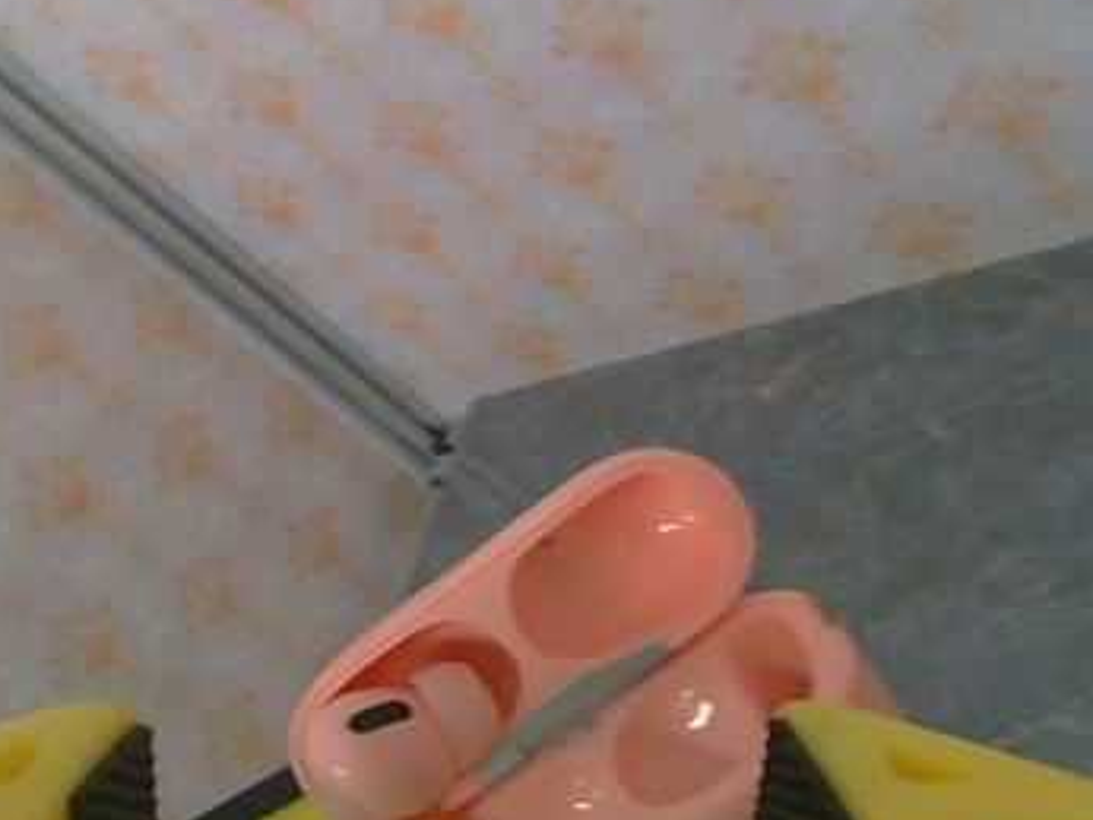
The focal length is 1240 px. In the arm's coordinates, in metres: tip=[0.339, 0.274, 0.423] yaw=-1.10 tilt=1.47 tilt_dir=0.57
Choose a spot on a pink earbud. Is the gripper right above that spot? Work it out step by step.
Pink earbud: pixel (388, 755)
Spot straight below the gripper: below the picture
Offset right in the picture ≈ -0.032 m
Offset up in the picture ≈ 0.028 m
Picture right, in the arm's axes = (cos(yaw), sin(yaw)) = (cos(-1.10), sin(-1.10)) = (0.454, -0.891)
Picture up, in the arm's axes = (-sin(yaw), cos(yaw)) = (0.891, 0.454)
Move = offset right × picture right + offset up × picture up = -0.032 × (0.454, -0.891) + 0.028 × (0.891, 0.454) = (0.010, 0.041) m
Target = tip + move = (0.339, 0.274) + (0.010, 0.041) = (0.349, 0.315) m
Distance to move = √(0.010² + 0.041²) = 0.042 m
Lined up (within 0.02 m)? 0.042 ≥ 0.02, so no
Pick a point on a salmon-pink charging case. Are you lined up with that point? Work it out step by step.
Salmon-pink charging case: pixel (619, 818)
Spot straight below the gripper: below the picture
Offset right in the picture ≈ -0.014 m
Offset up in the picture ≈ 0.022 m
Picture right, in the arm's axes = (cos(yaw), sin(yaw)) = (cos(-1.10), sin(-1.10)) = (0.454, -0.891)
Picture up, in the arm's axes = (-sin(yaw), cos(yaw)) = (0.891, 0.454)
Move = offset right × picture right + offset up × picture up = -0.014 × (0.454, -0.891) + 0.022 × (0.891, 0.454) = (0.013, 0.022) m
Target = tip + move = (0.339, 0.274) + (0.013, 0.022) = (0.352, 0.296) m
Distance to move = √(0.013² + 0.022²) = 0.026 m
Lined up (within 0.02 m)? 0.026 ≥ 0.02, so no
